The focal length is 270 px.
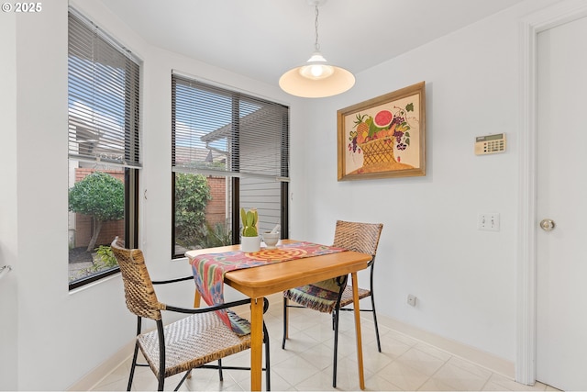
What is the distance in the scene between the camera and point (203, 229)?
271cm

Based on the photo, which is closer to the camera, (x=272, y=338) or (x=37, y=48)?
(x=37, y=48)

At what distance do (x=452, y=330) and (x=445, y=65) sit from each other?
2.05m

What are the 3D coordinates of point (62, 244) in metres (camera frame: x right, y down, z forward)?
(-1.28, 0.27, 1.52)

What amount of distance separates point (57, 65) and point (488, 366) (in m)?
3.26

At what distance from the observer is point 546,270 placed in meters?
1.73

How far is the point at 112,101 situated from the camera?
1.98 meters

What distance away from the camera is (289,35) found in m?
2.12

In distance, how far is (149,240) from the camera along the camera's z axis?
2.31 m

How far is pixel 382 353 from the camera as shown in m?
2.08

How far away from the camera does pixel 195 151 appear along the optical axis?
8.63 ft

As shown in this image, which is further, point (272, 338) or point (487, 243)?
point (272, 338)

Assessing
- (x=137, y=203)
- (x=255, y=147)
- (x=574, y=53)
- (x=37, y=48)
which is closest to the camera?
(x=37, y=48)

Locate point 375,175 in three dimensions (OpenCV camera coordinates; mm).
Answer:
(772, -190, 2574)

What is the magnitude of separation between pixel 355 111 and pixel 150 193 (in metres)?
2.06

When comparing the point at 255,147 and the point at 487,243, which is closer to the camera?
the point at 487,243

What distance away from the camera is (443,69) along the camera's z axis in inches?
85.0

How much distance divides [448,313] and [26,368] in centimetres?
260

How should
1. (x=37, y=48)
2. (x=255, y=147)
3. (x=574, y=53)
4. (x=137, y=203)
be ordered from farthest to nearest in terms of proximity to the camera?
(x=255, y=147), (x=137, y=203), (x=574, y=53), (x=37, y=48)

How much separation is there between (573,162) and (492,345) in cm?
129

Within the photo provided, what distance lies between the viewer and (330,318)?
2701 millimetres

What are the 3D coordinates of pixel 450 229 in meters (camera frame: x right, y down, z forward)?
(1.21, 0.25, 2.11)

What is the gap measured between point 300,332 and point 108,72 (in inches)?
99.2
